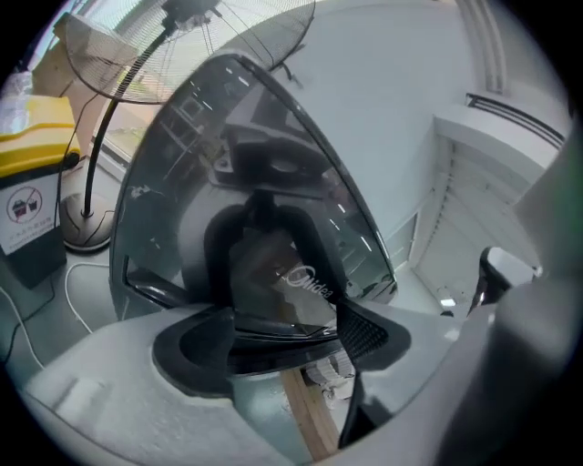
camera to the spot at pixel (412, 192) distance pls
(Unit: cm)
128.7 cm
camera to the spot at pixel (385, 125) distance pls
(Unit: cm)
71.8 cm
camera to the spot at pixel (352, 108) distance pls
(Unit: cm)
61.7 cm
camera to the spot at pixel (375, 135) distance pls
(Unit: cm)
75.7 cm
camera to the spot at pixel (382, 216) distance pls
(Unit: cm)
137.6 cm
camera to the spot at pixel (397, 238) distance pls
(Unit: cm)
233.3 cm
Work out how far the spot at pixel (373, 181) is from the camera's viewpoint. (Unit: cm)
102.4 cm
